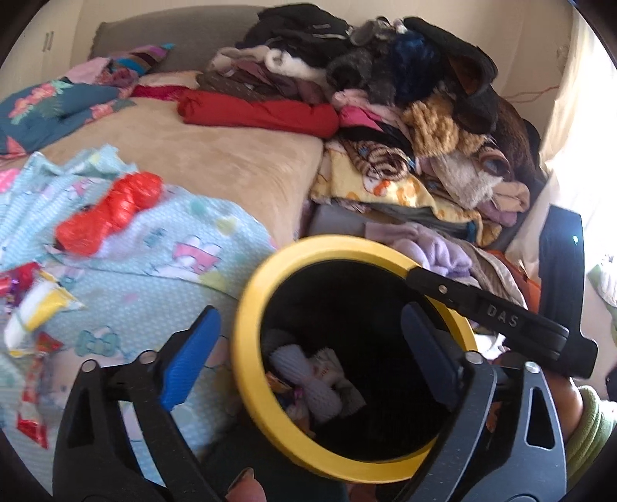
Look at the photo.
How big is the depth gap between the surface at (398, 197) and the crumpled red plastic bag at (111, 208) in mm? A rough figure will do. By about 561 millimetres.
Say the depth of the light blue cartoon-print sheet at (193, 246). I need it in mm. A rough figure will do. Around 237 millimetres.
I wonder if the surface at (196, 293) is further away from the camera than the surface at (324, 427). No.
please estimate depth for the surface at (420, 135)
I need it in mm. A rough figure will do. The surface at (420, 135) sits about 627 millimetres away.
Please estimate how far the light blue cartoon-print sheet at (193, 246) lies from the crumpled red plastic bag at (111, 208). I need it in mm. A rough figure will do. I get 112 millimetres.
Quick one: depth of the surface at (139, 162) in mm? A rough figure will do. About 365 millimetres.
